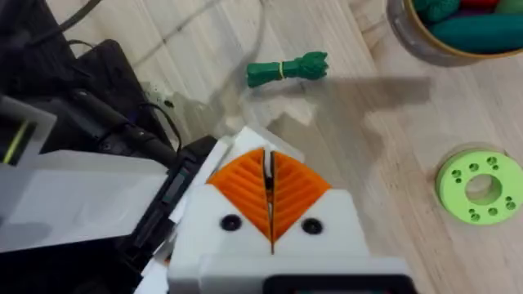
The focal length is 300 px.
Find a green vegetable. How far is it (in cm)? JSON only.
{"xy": [285, 69], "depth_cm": 35.1}
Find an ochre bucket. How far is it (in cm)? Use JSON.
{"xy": [445, 37], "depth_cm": 27.2}
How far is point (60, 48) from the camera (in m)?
0.417
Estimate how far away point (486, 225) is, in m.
0.365
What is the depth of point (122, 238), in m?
0.221
